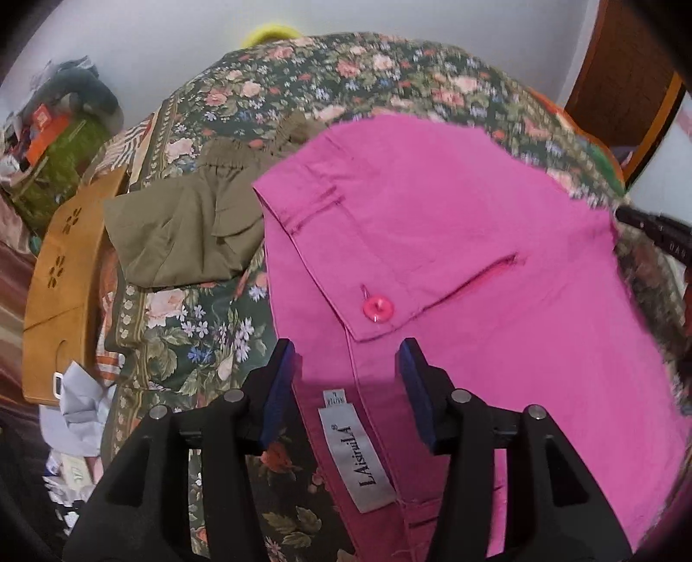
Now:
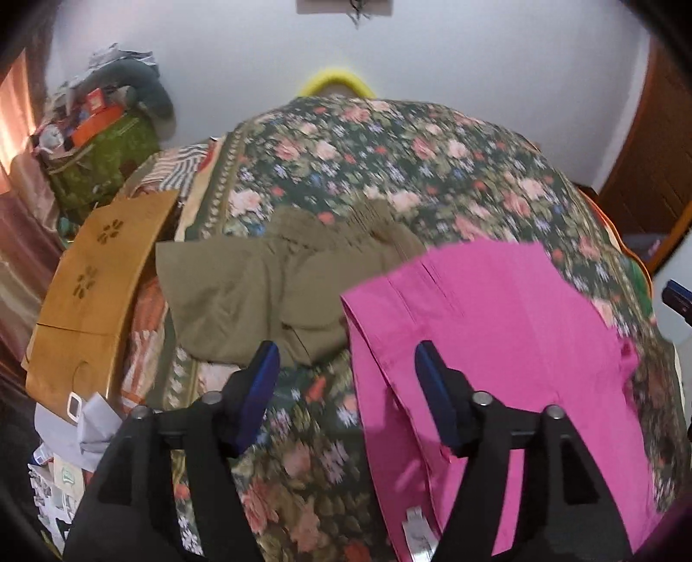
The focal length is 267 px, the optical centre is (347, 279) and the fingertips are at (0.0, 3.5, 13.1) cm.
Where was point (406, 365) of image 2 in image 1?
[310, 224]
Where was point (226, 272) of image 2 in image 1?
[163, 208]
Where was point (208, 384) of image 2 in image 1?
[153, 310]
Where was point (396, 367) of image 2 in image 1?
[304, 231]
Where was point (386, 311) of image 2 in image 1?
[292, 183]
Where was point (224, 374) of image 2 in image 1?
[167, 298]
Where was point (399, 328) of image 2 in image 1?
[306, 195]
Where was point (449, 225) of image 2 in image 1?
[364, 114]
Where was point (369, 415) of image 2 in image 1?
[276, 282]
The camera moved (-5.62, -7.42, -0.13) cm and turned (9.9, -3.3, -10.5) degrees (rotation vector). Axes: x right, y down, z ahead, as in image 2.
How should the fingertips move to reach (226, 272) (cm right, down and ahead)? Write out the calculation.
In image 1: (163, 208)
Lens distortion: too large to triangulate
Depth: about 30.4 cm
Right of the camera: about -14.8 cm
Down from the camera: about -0.8 cm
From the fingertips = (right, down, depth) - fingertips = (-14.8, -0.8, 30.4) - (0.0, 3.5, 13.1) = (-14.8, -4.3, 17.3) cm
Between the fingers? no
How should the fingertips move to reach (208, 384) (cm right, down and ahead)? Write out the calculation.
In image 1: (153, 310)
Lens distortion: too large to triangulate
Depth: about 23.6 cm
Right of the camera: about -14.5 cm
Down from the camera: about 11.1 cm
From the fingertips = (right, down, depth) - fingertips = (-14.5, 11.1, 23.6) - (0.0, 3.5, 13.1) = (-14.5, 7.6, 10.5) cm
Between the fingers? no
